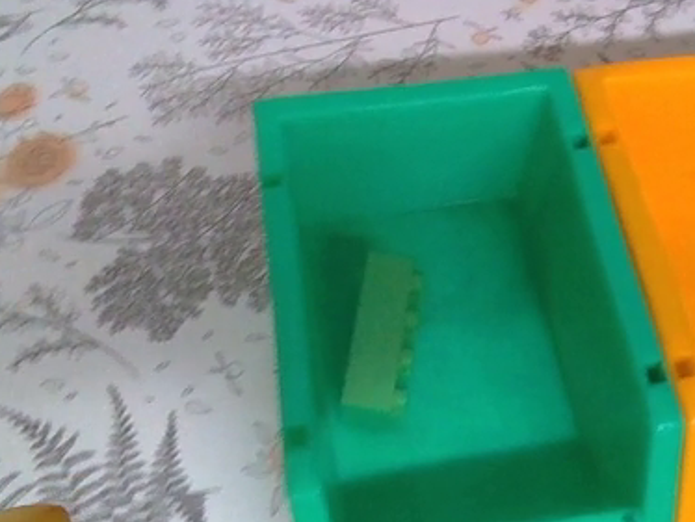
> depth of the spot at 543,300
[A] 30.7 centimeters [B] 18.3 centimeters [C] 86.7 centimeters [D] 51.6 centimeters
[A] 30.7 centimeters
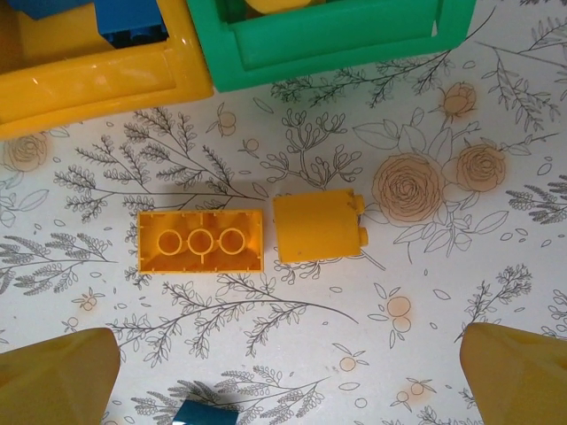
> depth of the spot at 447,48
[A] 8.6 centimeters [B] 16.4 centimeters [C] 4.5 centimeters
[B] 16.4 centimeters
